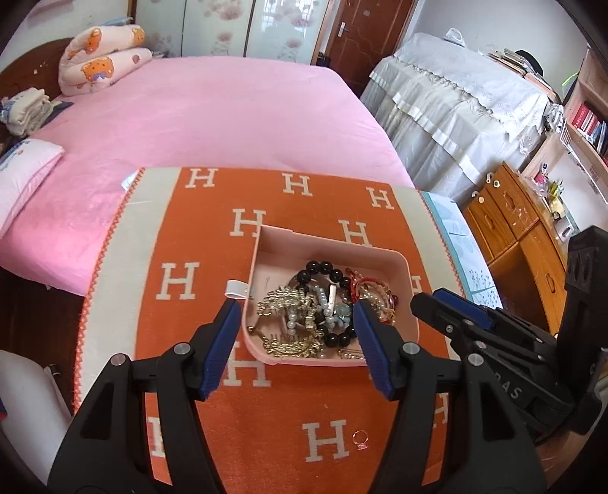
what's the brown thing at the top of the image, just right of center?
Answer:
It's a brown door.
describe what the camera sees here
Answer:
A gripper is over a table with an orange H-patterned cloth and a pink tray of jewelry, in a bedroom with a pink bed behind.
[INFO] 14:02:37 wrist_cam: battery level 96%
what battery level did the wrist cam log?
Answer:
The wrist cam logged a battery level of 96%.
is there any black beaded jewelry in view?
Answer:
Yes, there is a string of black beads.
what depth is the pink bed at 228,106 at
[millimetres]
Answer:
851 mm
